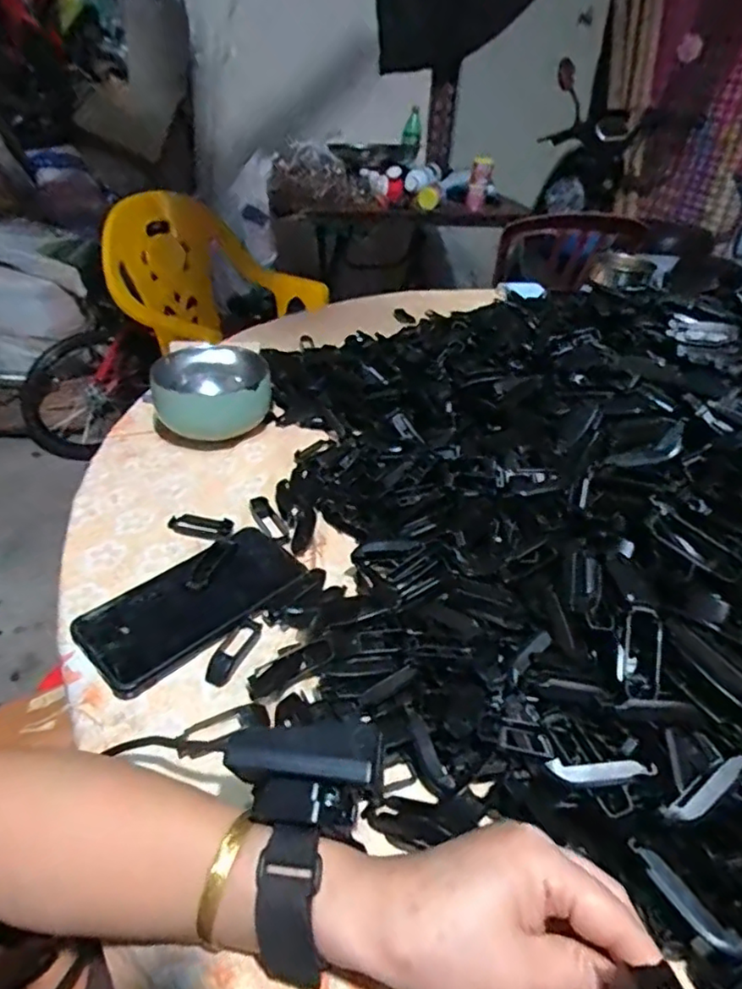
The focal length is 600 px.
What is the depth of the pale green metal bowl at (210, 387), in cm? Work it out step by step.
Edge pixels: (150, 393), (271, 393)
Real size across the line of sight: about 13.1 cm
Size in pixels = 271 - 150 = 121 px
Depth = focal length * real size / size in pixels = 600 * 13.1 / 121 = 65.0 cm
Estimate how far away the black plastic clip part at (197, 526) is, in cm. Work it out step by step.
Edge pixels: (167, 523), (234, 532)
Real size across the line of sight: about 5.8 cm
Size in pixels = sqrt((234 - 167)^2 + (532 - 523)^2) = 68 px
Depth = focal length * real size / size in pixels = 600 * 5.8 / 68 = 51.2 cm
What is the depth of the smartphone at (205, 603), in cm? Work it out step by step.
Edge pixels: (92, 665), (282, 546)
Real size across the line of sight: about 16.5 cm
Size in pixels = sqrt((282 - 92)^2 + (665 - 546)^2) = 224 px
Depth = focal length * real size / size in pixels = 600 * 16.5 / 224 = 44.2 cm
